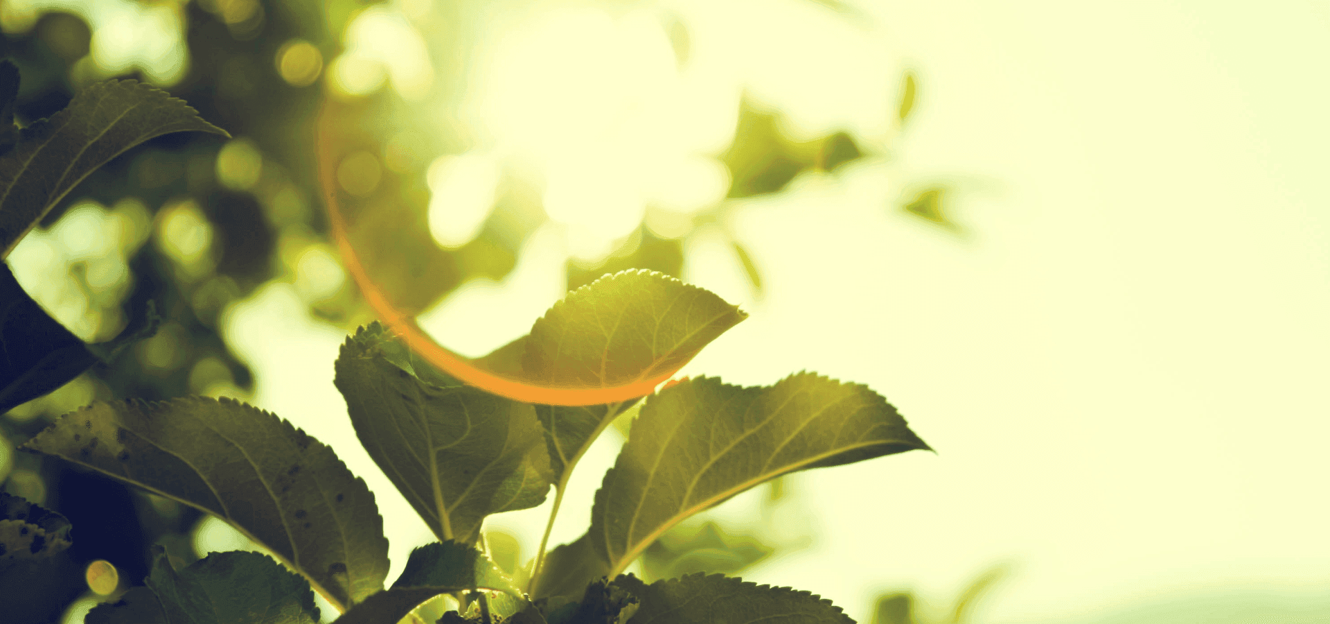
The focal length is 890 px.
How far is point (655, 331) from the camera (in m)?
0.164
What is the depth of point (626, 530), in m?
0.183
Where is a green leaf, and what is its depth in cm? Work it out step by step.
Location: (240, 479)
Endpoints: (69, 412), (386, 546)
Size in the image = sqrt((386 - 69)^2 + (546 - 412)^2) = 344 px
True size ≈ 6.3 cm
Depth = focal length * true size / size in the image = 890 * 6.3 / 344 = 16.3 cm
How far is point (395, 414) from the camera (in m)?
0.161
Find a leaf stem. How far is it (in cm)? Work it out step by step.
Location: (564, 487)
Endpoints: (527, 592), (611, 403)
Size in the image = sqrt((611 - 527)^2 + (592 - 403)^2) = 207 px
True size ≈ 4.0 cm
Depth = focal length * true size / size in the image = 890 * 4.0 / 207 = 17.2 cm
